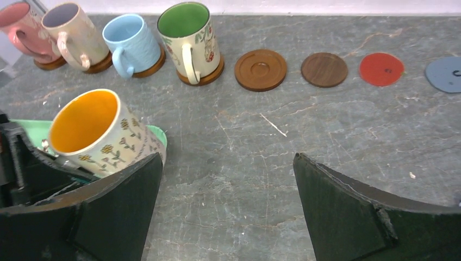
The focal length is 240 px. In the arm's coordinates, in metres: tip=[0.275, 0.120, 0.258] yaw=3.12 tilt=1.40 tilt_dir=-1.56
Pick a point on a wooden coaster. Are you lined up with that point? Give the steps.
Wooden coaster: pixel (324, 67)
Spot straight below the gripper: (253, 220)
Offset right in the picture ≈ 0.159 m
Offset up in the picture ≈ 0.288 m
Picture right, in the arm's axes = (cos(yaw), sin(yaw)) = (cos(3.12), sin(3.12)) = (-1.000, 0.022)
Picture up, in the arm's axes = (-sin(yaw), cos(yaw)) = (-0.022, -1.000)
Move = offset right · picture right + offset up · picture up = 0.159 · (-1.000, 0.022) + 0.288 · (-0.022, -1.000) = (-0.165, -0.285) m
Target = tip + move = (0.275, 0.120) + (-0.165, -0.285) = (0.110, -0.165) m
Length of the move = √((-0.165)² + (-0.285)²) = 0.329 m
Lined up (within 0.02 m)? 0.329 ≥ 0.02, so no
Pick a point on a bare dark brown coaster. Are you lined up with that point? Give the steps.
Bare dark brown coaster: pixel (260, 70)
Spot straight below the gripper: (253, 220)
Offset right in the picture ≈ 0.030 m
Offset up in the picture ≈ 0.297 m
Picture right, in the arm's axes = (cos(yaw), sin(yaw)) = (cos(3.12), sin(3.12)) = (-1.000, 0.022)
Picture up, in the arm's axes = (-sin(yaw), cos(yaw)) = (-0.022, -1.000)
Move = offset right · picture right + offset up · picture up = 0.030 · (-1.000, 0.022) + 0.297 · (-0.022, -1.000) = (-0.037, -0.296) m
Target = tip + move = (0.275, 0.120) + (-0.037, -0.296) = (0.238, -0.176) m
Length of the move = √((-0.037)² + (-0.296)²) = 0.298 m
Lined up (within 0.02 m)? 0.298 ≥ 0.02, so no
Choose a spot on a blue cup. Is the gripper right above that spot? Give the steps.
Blue cup: pixel (131, 43)
Spot straight below the gripper: (253, 220)
Offset right in the picture ≈ -0.224 m
Offset up in the picture ≈ 0.331 m
Picture right, in the arm's axes = (cos(yaw), sin(yaw)) = (cos(3.12), sin(3.12)) = (-1.000, 0.022)
Picture up, in the arm's axes = (-sin(yaw), cos(yaw)) = (-0.022, -1.000)
Move = offset right · picture right + offset up · picture up = -0.224 · (-1.000, 0.022) + 0.331 · (-0.022, -1.000) = (0.217, -0.336) m
Target = tip + move = (0.275, 0.120) + (0.217, -0.336) = (0.492, -0.216) m
Length of the move = √(0.217² + (-0.336)²) = 0.400 m
Lined up (within 0.02 m)? 0.400 ≥ 0.02, so no
